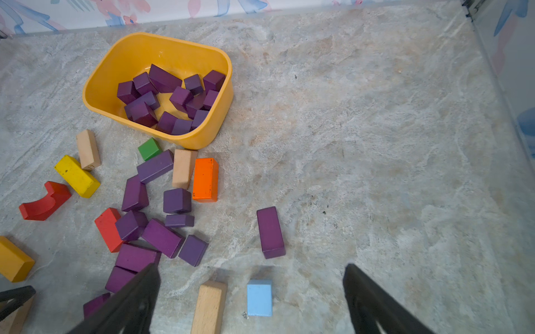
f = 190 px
In the wrist view, how should the gripper be shifted to sit in line with the light blue cube @ column 259, row 287? No need to be exact. Answer in a sentence. Answer: You'd go 0cm right and 15cm down.
Determine the axial distance between the fingertips and the orange block @ column 207, row 167. No need to be exact. Answer in a sentence. Answer: The orange block @ column 207, row 167 is 20cm ahead.
How far does the TCP still need to travel forward to reach the level of the light blue cube @ column 259, row 287? No need to be exact. Tell me briefly. Answer: 9cm in the pointing direction.
Determine whether the purple brick @ column 168, row 241 is positioned to the right of the gripper in the frame. (yes/no) Answer: No
is the gripper right of the orange block @ column 207, row 167
(yes/no) Answer: Yes
Along the line the hand is pointing, how far ahead of the fingertips does the purple brick @ column 168, row 241 lie? No need to be exact. Tell me briefly. Answer: Roughly 15cm ahead of the tips.
